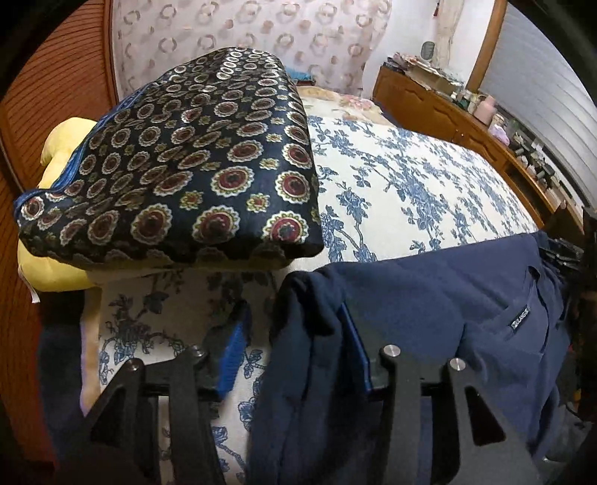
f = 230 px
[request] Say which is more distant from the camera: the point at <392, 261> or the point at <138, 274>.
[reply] the point at <392, 261>
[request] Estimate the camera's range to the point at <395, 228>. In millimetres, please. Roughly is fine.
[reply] about 186 millimeters
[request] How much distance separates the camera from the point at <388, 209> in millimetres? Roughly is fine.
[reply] about 199 millimeters
